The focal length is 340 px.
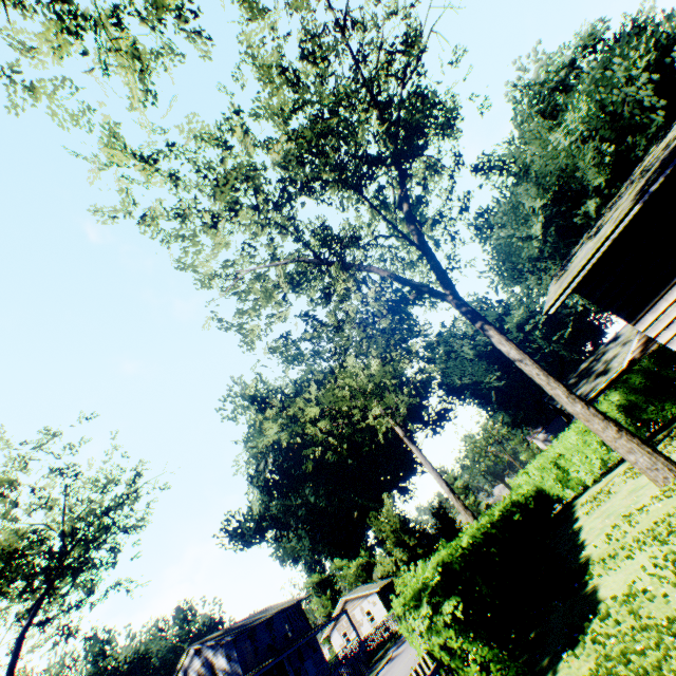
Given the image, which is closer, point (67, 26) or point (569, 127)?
point (67, 26)

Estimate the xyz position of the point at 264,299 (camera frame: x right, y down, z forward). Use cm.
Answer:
(-381, -200, 1753)

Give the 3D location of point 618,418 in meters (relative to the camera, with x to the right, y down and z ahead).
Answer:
(15.74, 4.53, 18.97)

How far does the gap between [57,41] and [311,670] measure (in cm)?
4779

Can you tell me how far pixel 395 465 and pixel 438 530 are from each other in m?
10.0

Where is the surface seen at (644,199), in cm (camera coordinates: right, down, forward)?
(616, -279, 678)

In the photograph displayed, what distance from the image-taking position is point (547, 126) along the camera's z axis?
3048cm

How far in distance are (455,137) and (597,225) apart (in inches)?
537

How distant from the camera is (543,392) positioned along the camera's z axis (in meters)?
55.2

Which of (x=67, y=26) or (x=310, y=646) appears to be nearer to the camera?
(x=67, y=26)

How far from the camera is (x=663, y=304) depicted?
7555 mm

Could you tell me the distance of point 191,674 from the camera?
32.2m

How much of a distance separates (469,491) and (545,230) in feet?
211

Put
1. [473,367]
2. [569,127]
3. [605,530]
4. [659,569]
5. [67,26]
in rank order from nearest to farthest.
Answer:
[659,569], [67,26], [605,530], [569,127], [473,367]

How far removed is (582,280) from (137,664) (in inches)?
4354

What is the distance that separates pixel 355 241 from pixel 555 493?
19.1 m

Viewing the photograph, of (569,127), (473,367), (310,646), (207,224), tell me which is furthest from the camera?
(473,367)

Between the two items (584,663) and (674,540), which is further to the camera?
(674,540)

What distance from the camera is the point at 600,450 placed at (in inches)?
758

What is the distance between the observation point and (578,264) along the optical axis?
8.36m

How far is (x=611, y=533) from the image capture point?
9367mm

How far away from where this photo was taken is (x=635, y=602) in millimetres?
5285

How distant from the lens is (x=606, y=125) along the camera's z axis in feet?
83.3
